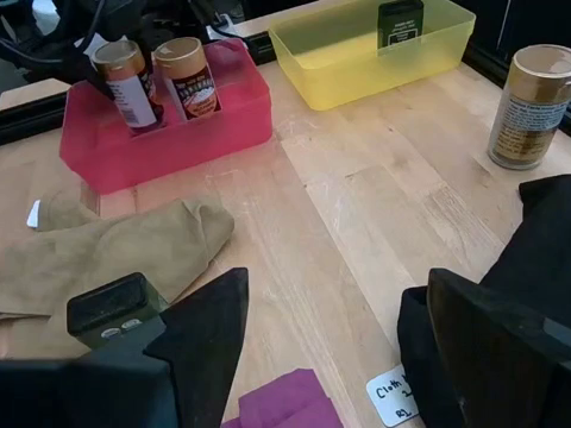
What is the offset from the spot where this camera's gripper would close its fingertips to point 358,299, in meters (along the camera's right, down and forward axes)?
(0.049, 0.056, 0.230)

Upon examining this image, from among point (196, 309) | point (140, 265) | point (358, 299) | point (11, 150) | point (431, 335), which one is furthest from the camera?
point (11, 150)

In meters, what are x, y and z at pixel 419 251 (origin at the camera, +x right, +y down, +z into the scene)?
(0.127, 0.036, 0.359)

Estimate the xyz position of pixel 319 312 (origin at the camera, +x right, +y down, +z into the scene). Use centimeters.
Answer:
(3.0, 8.6, 33.6)

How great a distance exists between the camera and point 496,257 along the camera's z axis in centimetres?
34.1

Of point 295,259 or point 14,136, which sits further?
point 14,136

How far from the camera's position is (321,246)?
38.3 cm

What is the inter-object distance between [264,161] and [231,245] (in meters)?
0.130

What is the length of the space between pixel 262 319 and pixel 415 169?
0.238m

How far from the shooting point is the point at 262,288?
1.187 ft

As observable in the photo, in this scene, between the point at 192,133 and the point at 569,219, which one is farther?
the point at 192,133

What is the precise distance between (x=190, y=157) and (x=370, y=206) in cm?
23.0

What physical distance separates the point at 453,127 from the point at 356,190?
15.8 centimetres

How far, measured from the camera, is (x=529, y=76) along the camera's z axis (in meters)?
0.333

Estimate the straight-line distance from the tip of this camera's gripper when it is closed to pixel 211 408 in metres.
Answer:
0.048

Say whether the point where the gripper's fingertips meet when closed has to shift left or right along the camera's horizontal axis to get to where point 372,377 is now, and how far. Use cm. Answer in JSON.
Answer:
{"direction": "right", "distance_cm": 5.2}

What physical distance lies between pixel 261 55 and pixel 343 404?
561 mm

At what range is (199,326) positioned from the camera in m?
0.070

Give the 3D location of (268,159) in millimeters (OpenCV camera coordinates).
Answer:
(-21, -67, 483)

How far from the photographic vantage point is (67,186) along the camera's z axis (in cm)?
51.3

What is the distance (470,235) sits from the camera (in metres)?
0.360

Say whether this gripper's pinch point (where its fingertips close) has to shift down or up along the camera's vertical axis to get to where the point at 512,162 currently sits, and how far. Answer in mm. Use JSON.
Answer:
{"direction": "up", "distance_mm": 75}

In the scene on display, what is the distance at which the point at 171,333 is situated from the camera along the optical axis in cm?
6.7

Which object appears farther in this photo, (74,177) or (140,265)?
(74,177)

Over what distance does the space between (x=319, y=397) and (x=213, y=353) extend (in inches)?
8.83

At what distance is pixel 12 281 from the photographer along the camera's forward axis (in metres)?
0.392

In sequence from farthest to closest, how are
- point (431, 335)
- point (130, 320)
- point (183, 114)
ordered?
point (183, 114)
point (130, 320)
point (431, 335)
